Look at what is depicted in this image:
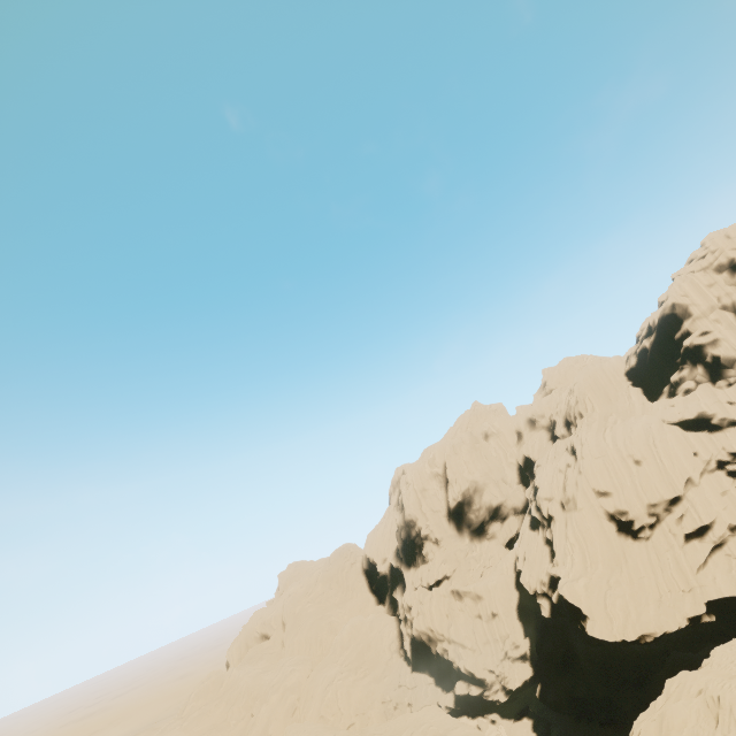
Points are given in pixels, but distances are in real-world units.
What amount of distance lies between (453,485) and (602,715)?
33.1 metres

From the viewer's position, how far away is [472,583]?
62031 mm

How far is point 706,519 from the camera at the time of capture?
1629 inches

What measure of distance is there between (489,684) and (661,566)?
3077cm

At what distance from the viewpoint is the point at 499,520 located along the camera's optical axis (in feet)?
231

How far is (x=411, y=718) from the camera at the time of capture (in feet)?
154

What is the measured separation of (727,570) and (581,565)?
13992 mm

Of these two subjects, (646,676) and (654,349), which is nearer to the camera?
(646,676)

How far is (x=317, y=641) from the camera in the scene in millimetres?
74938

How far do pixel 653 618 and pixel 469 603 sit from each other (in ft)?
88.7

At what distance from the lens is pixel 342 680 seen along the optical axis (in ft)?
208

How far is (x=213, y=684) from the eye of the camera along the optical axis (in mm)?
68875

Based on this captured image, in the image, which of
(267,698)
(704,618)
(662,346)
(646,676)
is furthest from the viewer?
(267,698)

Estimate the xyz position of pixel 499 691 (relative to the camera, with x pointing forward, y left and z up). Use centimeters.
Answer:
(5375, -1923, -4728)

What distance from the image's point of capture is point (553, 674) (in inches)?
1946

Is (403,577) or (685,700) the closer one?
(685,700)

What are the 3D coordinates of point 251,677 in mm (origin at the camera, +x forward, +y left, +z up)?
(68438, 21708, -57637)

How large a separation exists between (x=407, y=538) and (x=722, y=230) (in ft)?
224

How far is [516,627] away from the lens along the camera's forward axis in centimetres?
5381

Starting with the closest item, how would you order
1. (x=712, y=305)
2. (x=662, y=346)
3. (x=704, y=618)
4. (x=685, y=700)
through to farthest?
(x=685, y=700), (x=704, y=618), (x=712, y=305), (x=662, y=346)

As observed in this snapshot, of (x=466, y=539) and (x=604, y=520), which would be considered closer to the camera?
(x=604, y=520)

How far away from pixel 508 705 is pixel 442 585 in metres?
17.7

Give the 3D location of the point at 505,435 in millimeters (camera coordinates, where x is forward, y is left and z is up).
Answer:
(78875, -29455, -14419)
